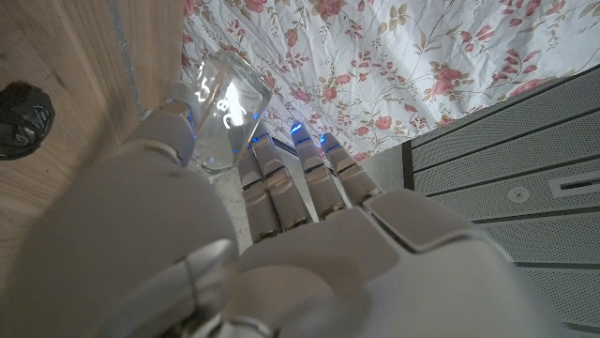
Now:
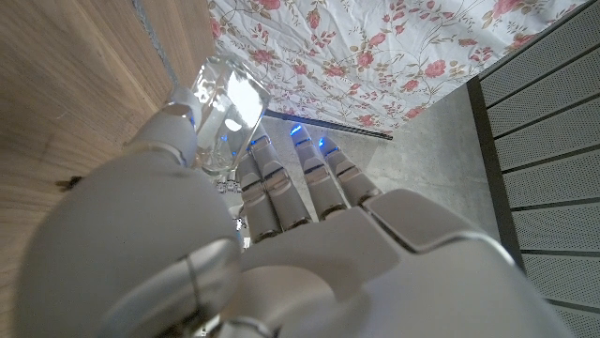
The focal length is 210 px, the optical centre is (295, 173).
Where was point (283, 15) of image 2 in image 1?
[263, 21]
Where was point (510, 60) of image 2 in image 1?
[433, 139]
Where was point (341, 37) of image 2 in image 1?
[313, 64]
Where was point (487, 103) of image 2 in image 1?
[414, 168]
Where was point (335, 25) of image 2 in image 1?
[309, 51]
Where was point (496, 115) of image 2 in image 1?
[421, 179]
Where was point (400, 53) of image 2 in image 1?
[359, 99]
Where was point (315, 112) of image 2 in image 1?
[274, 129]
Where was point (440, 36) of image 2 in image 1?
[392, 95]
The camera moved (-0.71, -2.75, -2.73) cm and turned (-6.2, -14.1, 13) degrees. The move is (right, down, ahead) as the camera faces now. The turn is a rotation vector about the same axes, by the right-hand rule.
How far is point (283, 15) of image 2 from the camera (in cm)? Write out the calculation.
In image 1: (263, 21)
Lens distortion: small, but non-square pixels can throw off triangulation
Depth by eye ≈ 53.4 cm
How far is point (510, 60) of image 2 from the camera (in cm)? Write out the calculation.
In image 1: (433, 139)
Lens distortion: small, but non-square pixels can throw off triangulation
Depth by eye ≈ 123.7 cm
